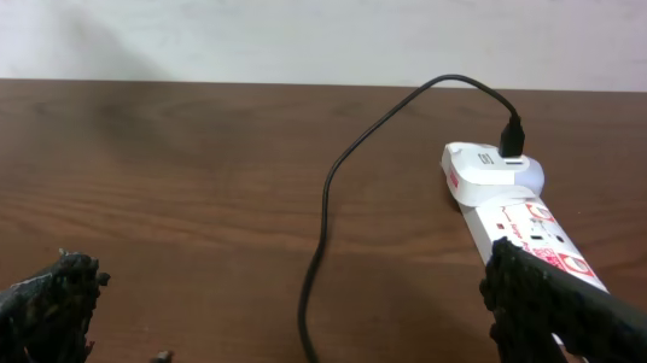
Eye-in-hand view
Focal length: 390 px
**Question:** How far ahead, along the approach direction, is the small white adapter at (x=494, y=182) from the gripper fingers?
**Answer:** 8.0 inches.

**Question:** Determine if the end effector, advanced 3.7 inches along its pointing direction, would still be short of the black plug.
**Answer:** Yes.

**Question:** Side of the black plug with respect to the end effector: left or right?
**Answer:** Right.

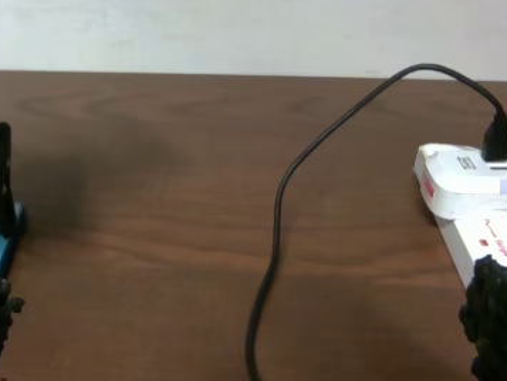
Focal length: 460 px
**Question:** How far ahead, along the approach direction, is the black plug from the gripper fingers?
**Answer:** 9.0 inches.

**Question:** Side of the black plug with respect to the end effector: left or right?
**Answer:** Right.

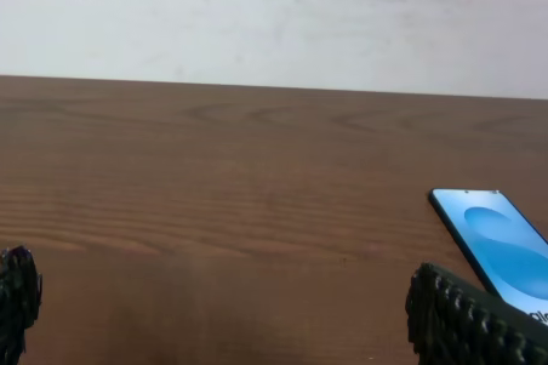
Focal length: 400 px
**Question:** How far ahead, along the approach direction, is the phone from the gripper fingers?
**Answer:** 6.4 inches.

**Question:** Side of the phone with respect to the end effector: left or right?
**Answer:** Right.

